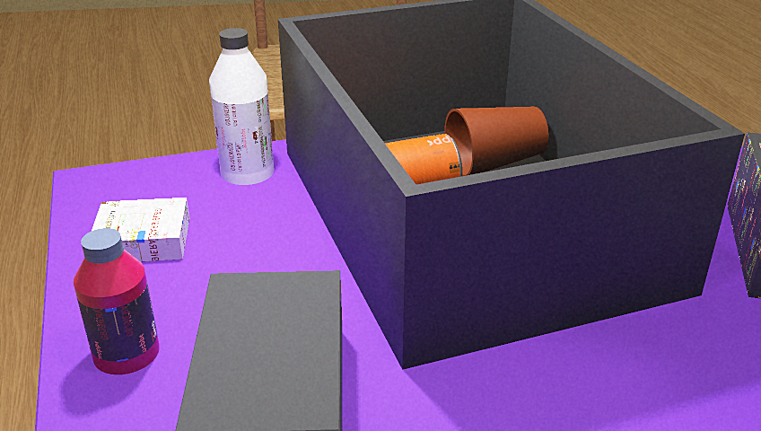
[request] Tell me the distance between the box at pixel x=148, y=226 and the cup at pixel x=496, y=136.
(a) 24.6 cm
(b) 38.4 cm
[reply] b
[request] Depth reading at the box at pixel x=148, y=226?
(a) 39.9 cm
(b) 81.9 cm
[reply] b
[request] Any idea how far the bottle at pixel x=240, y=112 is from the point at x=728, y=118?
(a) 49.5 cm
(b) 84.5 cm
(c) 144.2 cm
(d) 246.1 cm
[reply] d
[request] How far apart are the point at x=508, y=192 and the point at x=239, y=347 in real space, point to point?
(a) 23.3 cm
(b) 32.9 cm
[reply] a
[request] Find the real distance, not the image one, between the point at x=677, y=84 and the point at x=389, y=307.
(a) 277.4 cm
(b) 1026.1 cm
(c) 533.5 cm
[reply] a
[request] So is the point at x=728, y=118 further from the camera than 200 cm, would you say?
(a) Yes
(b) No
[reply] a
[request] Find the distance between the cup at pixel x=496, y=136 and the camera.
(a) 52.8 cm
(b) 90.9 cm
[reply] b
